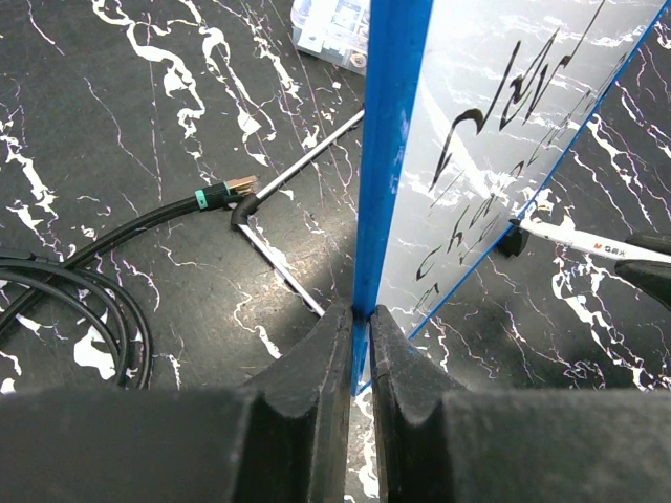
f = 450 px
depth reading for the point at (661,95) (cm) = 43.6
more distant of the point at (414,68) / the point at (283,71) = point at (283,71)
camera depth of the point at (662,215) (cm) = 40.2
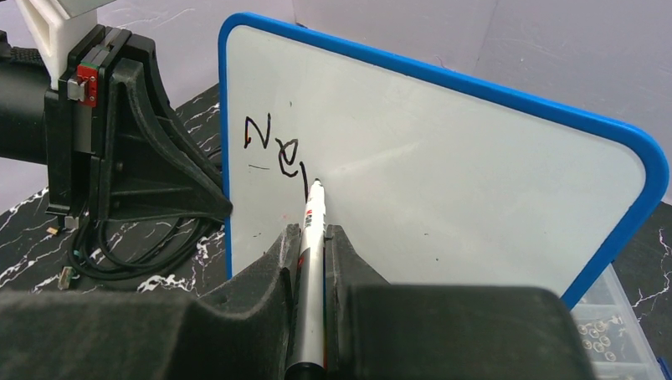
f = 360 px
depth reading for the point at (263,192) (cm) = 23.3
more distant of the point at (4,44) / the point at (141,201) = point at (141,201)
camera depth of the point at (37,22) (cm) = 14.5
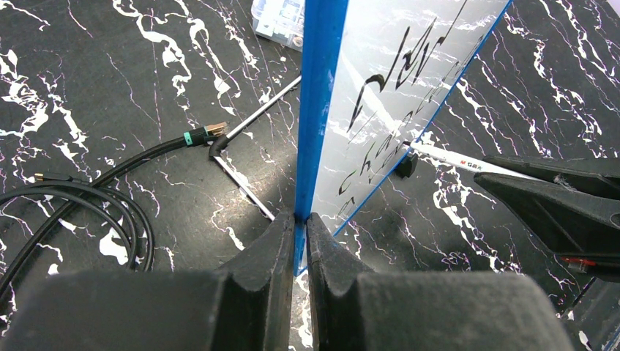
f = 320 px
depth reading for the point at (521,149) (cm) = 43.3
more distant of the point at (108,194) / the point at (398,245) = point at (398,245)
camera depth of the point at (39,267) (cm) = 26.0
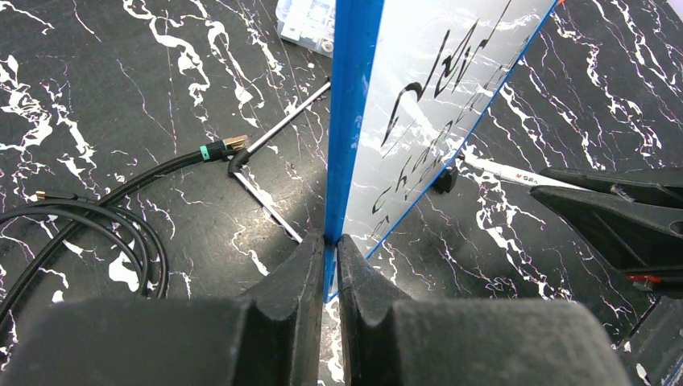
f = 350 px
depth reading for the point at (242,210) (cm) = 31.6
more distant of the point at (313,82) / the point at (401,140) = point at (313,82)
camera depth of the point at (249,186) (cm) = 31.7
